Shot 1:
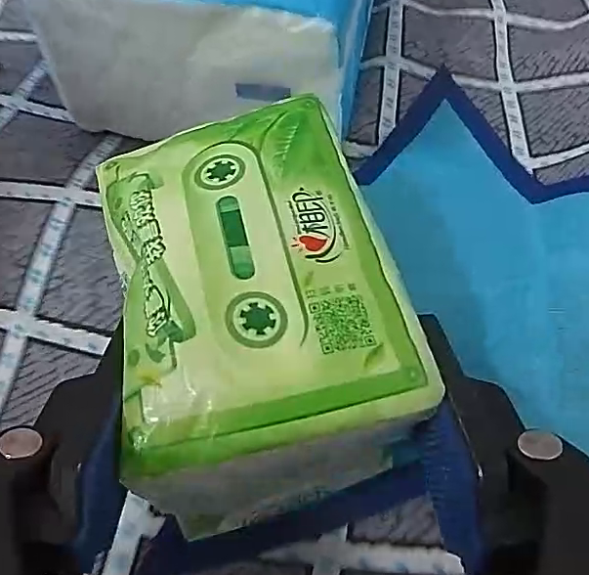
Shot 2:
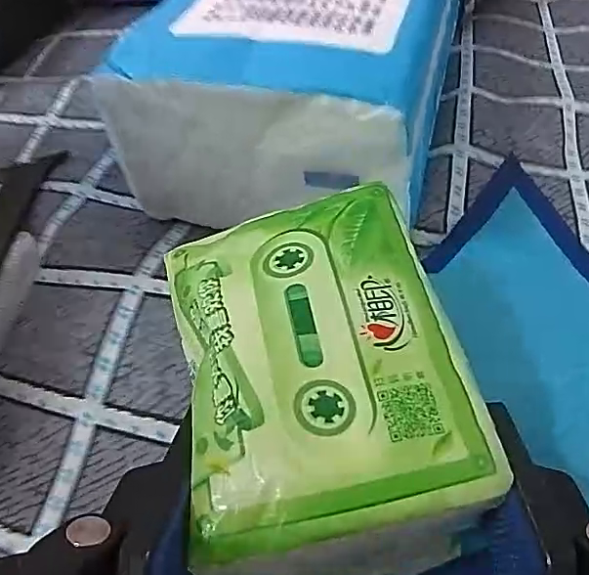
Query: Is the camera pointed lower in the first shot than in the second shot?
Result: yes
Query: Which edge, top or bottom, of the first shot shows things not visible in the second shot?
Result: bottom
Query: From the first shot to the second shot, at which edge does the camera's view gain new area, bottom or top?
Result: top
